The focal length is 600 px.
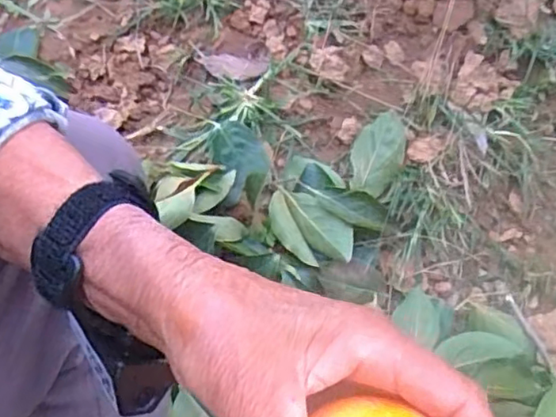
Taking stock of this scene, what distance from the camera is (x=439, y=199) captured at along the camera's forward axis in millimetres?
725

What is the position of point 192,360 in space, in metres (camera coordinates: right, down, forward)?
(-0.028, 0.050, 0.201)

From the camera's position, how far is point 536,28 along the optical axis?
0.748 m

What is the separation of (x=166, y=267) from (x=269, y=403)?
68 mm

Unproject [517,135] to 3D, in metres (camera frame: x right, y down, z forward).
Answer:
(0.300, -0.091, 0.738)

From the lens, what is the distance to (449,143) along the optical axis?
0.734 m

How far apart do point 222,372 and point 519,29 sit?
0.702 metres

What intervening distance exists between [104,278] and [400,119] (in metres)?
0.579

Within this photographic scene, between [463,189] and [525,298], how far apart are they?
0.486ft

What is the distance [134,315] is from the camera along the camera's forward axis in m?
0.237

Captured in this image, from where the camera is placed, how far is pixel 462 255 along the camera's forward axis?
71.2cm

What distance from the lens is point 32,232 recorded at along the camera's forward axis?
26.5 centimetres

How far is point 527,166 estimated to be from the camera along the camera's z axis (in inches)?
29.15

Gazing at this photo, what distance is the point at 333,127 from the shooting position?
0.759 metres

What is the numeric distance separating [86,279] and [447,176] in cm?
56.2

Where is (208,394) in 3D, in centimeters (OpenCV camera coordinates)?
(-2.1, 5.8, 19.1)

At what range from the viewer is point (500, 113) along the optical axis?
0.738m

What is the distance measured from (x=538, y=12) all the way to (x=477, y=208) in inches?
10.60
